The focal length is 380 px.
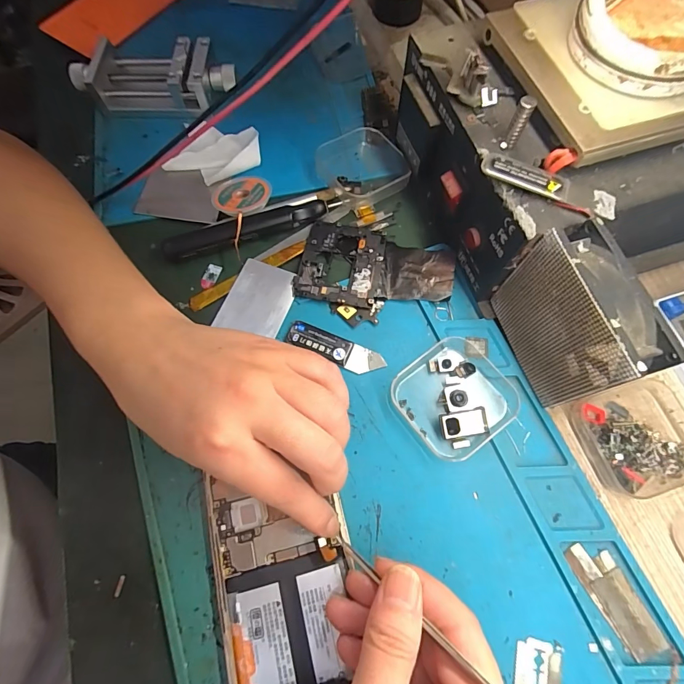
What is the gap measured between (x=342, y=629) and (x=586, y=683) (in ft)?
0.425

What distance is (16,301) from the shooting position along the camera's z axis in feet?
3.497

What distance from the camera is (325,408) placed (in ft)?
0.617

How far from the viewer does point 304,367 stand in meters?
0.201

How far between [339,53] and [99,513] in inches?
16.42

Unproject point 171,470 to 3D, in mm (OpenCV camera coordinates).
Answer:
(-104, 78, 233)

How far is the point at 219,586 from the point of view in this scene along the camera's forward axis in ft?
0.676

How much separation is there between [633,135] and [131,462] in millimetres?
329

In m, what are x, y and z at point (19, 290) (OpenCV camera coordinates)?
(-0.908, -0.147, 1.078)

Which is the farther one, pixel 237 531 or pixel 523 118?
pixel 237 531

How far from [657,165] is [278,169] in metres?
0.252

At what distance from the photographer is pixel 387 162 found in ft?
1.046

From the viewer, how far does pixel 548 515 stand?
0.723 feet

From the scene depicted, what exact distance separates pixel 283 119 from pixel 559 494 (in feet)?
1.161

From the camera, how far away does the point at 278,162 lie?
31.7 centimetres

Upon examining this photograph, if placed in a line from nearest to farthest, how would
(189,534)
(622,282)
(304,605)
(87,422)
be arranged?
(622,282)
(304,605)
(189,534)
(87,422)

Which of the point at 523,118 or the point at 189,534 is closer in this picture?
the point at 523,118

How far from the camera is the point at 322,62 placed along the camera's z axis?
35.2cm

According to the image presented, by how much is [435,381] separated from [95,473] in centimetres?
22.0

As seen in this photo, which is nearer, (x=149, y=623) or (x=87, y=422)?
(x=149, y=623)

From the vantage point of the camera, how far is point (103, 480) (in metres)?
0.232

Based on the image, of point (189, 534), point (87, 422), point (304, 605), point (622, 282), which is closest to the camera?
point (622, 282)

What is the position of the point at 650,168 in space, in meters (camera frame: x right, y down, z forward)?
(0.165, -0.093, 0.204)
